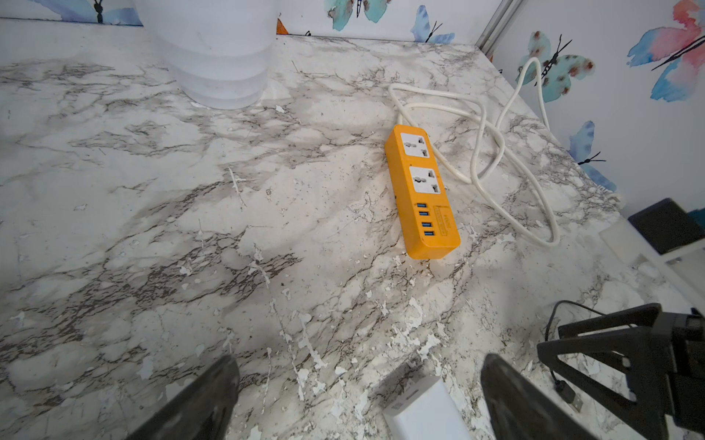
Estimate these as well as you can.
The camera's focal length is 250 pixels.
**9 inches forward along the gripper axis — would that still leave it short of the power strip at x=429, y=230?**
Nope.

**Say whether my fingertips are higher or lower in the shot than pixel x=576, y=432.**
The fingertips are higher in the shot.

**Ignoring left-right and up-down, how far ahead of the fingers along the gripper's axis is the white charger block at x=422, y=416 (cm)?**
3.9 centimetres forward.

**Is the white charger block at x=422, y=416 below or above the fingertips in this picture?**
The white charger block at x=422, y=416 appears below the fingertips in the picture.

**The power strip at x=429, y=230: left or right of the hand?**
I'd say right.

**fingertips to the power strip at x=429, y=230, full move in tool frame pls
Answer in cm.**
You'd move 7.6 centimetres right, 3.2 centimetres down and 16.1 centimetres forward.

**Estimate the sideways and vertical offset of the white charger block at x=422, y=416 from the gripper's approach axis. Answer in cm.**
Move 4.8 centimetres right and 11.0 centimetres down.

